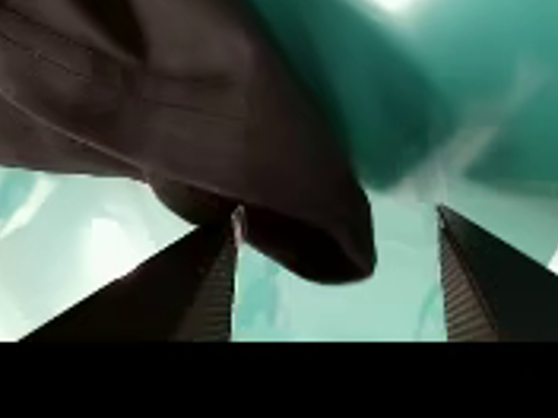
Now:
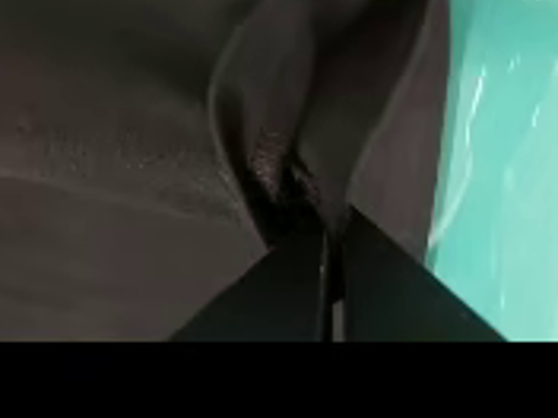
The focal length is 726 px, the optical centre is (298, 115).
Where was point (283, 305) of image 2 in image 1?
on the gripper
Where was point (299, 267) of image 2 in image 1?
on the gripper
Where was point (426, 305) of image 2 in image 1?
on the gripper
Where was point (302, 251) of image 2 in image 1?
on the gripper
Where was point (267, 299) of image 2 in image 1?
on the gripper
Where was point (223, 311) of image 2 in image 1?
on the gripper
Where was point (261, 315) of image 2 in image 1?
on the gripper
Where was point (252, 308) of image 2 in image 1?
on the gripper
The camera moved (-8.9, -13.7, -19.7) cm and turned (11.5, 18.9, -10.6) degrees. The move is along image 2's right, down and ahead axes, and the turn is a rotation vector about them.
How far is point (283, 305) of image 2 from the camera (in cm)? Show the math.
Same point in image 1: it moves with the camera, so can't triangulate
Depth by eye ~ 11.5 cm
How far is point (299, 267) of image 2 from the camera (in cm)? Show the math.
Same point in image 1: it moves with the camera, so can't triangulate
Depth by eye ~ 13.0 cm
